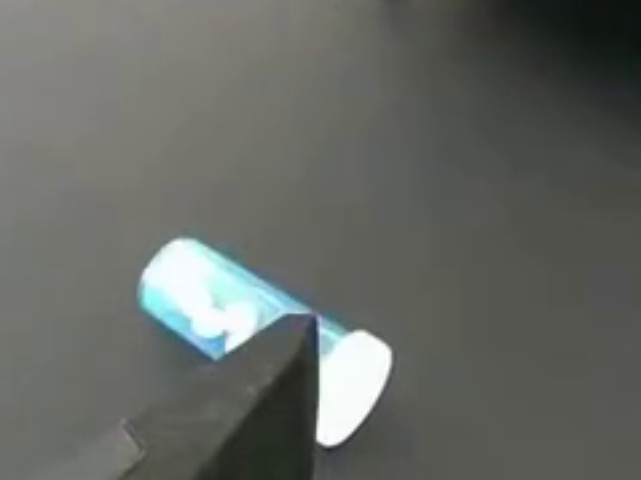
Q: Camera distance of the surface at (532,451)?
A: 20.7 cm
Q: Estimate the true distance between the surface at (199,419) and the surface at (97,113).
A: 22.7 cm
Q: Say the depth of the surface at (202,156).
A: 27.5 cm
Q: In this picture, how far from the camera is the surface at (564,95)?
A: 28.8 cm
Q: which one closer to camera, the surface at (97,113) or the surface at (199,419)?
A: The surface at (199,419)
